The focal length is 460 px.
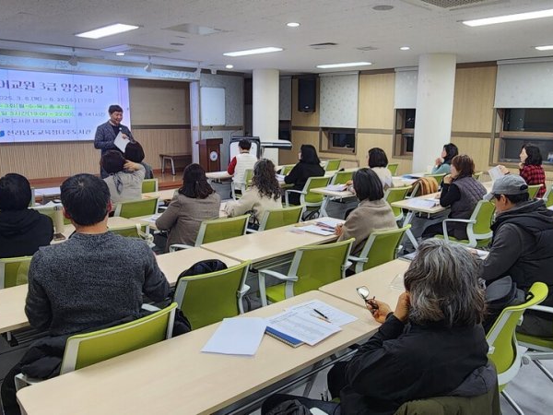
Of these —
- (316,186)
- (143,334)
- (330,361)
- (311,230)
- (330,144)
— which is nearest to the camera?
(143,334)

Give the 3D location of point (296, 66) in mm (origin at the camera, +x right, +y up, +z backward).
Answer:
(456, 3195, -10490)

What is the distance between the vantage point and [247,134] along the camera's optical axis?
44.4 ft

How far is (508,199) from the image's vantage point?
279 centimetres

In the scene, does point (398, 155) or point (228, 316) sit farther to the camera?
point (398, 155)

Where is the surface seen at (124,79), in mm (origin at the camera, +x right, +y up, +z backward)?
(-3678, 3105, -11400)

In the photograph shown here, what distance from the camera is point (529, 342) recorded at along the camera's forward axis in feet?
8.54

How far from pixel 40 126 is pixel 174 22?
20.0 ft

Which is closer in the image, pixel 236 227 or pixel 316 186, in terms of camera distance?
pixel 236 227

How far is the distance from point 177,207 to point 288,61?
633 centimetres

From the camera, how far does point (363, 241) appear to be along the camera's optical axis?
3.53 meters

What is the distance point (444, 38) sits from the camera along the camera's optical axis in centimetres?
643

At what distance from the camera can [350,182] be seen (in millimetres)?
6267

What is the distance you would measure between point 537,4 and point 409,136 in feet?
21.2

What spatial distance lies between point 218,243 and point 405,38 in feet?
15.0

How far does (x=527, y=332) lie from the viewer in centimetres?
264

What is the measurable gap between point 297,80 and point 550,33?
7.44 metres

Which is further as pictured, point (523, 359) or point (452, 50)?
point (452, 50)

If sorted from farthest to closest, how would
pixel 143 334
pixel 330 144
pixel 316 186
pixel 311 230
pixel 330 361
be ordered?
pixel 330 144 → pixel 316 186 → pixel 311 230 → pixel 330 361 → pixel 143 334

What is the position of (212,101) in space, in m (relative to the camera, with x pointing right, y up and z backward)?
(-1.70, 2.81, -12.39)

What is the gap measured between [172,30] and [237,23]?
3.51 feet

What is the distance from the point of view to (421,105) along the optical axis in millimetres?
8332

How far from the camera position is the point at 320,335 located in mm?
2002
